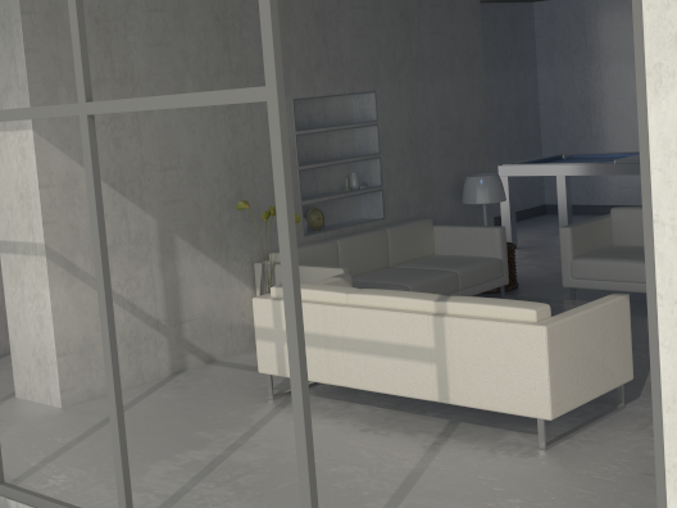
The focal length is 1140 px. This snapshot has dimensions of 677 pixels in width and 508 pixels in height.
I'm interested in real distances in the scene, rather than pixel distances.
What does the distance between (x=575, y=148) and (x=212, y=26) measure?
6.99 meters

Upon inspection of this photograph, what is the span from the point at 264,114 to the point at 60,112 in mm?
3462

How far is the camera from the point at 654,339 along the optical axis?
2.95m

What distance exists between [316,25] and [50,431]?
142 inches

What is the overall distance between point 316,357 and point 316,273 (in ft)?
4.12

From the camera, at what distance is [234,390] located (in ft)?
22.2

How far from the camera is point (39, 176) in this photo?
6434 millimetres

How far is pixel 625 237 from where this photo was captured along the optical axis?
341 inches

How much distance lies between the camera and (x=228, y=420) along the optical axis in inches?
243

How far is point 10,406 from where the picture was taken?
6748 mm

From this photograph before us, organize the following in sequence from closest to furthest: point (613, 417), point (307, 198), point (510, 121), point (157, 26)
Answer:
point (613, 417)
point (157, 26)
point (307, 198)
point (510, 121)

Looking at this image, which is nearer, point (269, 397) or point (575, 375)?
point (575, 375)

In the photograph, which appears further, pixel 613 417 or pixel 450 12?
pixel 450 12

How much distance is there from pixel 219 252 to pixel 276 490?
2.76 meters

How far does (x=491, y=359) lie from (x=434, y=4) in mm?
4542

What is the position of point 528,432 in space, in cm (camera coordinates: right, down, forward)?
(91, 86, 565)

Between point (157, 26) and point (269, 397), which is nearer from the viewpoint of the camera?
point (269, 397)

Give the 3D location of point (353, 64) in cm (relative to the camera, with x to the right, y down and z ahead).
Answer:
(11, -142, 851)

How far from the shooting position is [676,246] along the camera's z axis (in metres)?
2.86

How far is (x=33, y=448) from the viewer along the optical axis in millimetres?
5884

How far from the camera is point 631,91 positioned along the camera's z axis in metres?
12.9

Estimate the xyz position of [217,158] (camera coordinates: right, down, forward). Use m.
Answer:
(-0.80, -0.63, 7.50)

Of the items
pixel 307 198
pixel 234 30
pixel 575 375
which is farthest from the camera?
pixel 307 198
